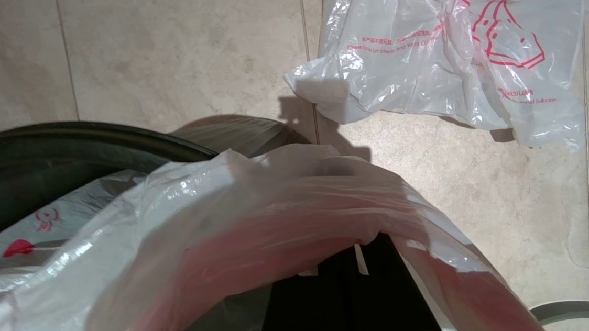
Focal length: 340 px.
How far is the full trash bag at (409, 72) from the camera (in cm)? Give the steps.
Real size ~ 25.7 cm
Opposite edges: (291, 72), (574, 72)
Apparent size = 574 - 291 = 283 px
Depth = focal length * real size / apparent size = 340 * 25.7 / 283 = 30.9 cm
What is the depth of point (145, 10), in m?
0.409
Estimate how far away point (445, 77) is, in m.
0.312
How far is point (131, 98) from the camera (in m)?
0.423
